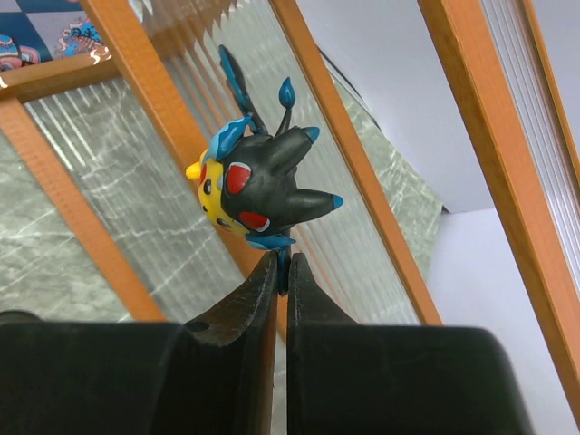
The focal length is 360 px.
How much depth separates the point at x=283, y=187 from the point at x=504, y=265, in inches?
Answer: The point at x=504, y=265 is farther by 17.9 in.
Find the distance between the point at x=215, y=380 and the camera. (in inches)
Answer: 1.9 in or so.
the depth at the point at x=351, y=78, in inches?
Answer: Around 21.8 in.
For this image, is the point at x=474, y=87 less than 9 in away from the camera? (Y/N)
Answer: Y
